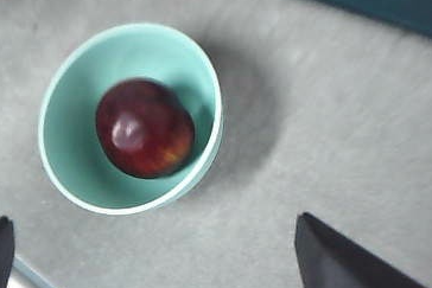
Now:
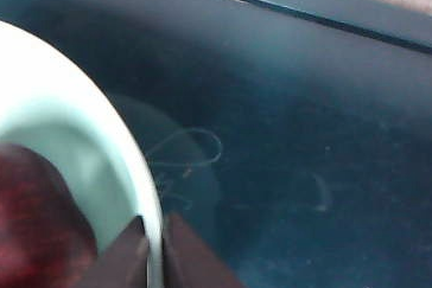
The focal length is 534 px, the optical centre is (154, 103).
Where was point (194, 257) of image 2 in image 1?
on the gripper
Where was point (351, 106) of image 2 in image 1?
out of view
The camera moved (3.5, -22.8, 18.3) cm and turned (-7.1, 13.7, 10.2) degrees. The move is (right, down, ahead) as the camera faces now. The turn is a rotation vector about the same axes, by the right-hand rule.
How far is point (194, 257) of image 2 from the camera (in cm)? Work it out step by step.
Match in image 1: it moves with the camera, so can't triangulate
Estimated depth ≈ 9.8 cm
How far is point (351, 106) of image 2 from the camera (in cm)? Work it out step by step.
Match in image 1: out of view, so can't triangulate
Estimated depth ≈ 16.8 cm
